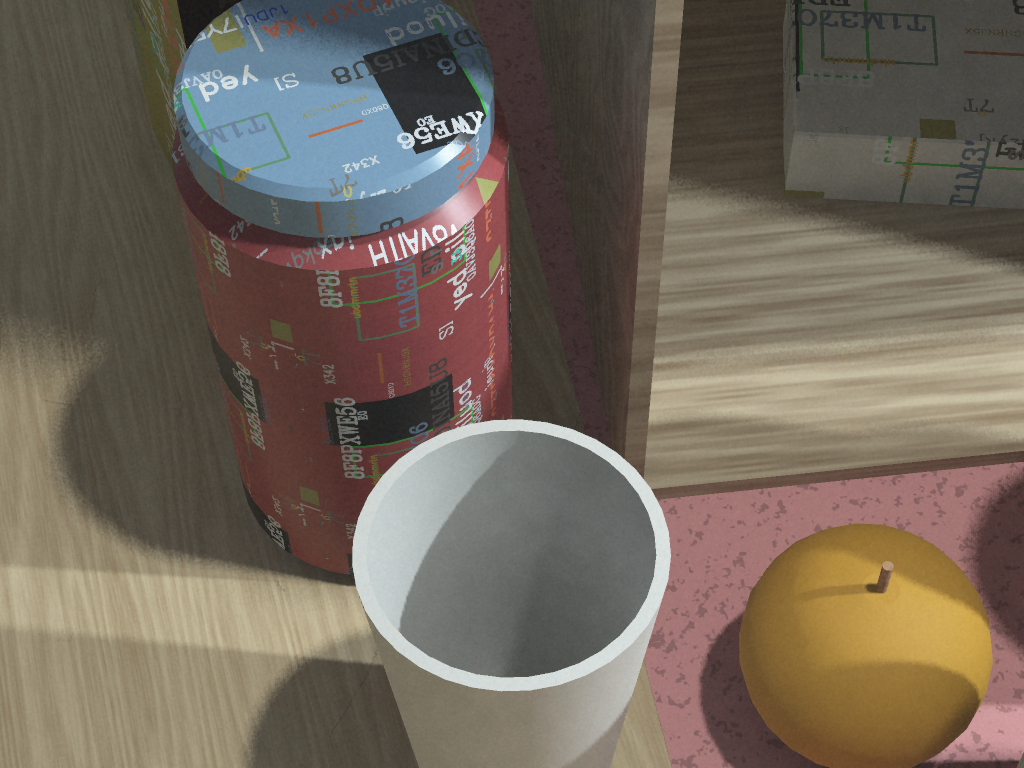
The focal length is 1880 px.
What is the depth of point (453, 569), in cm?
43.5
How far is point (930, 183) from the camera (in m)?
0.56
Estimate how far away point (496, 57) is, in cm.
61.8
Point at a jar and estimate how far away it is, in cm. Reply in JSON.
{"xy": [345, 245], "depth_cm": 39.3}
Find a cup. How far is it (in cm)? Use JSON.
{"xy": [512, 593], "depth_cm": 44.8}
